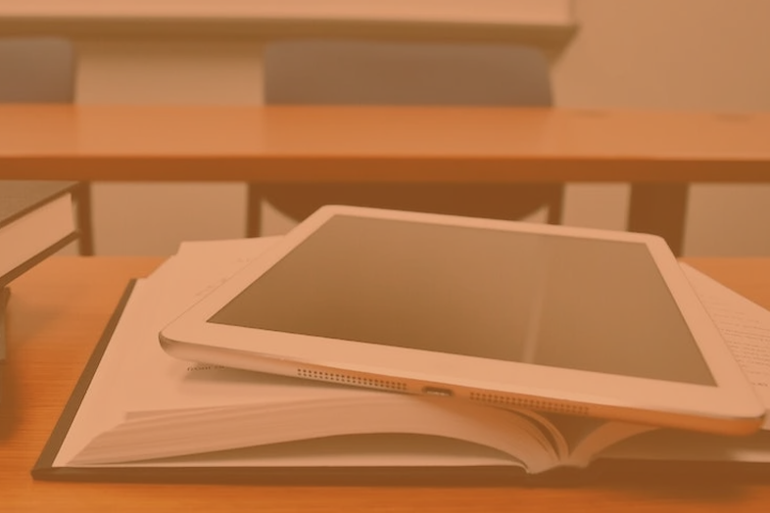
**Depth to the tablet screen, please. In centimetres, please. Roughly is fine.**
36

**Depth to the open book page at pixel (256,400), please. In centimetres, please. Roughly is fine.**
31

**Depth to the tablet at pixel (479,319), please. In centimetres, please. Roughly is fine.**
34

